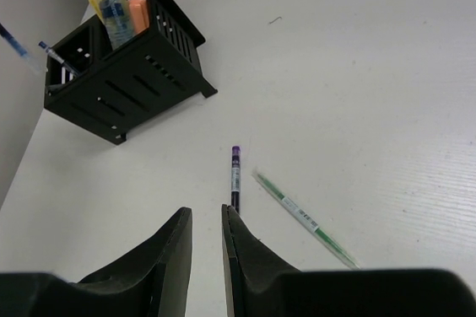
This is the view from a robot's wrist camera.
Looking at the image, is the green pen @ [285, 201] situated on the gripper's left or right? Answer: right
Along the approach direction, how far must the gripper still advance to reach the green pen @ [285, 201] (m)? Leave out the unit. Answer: 0.123
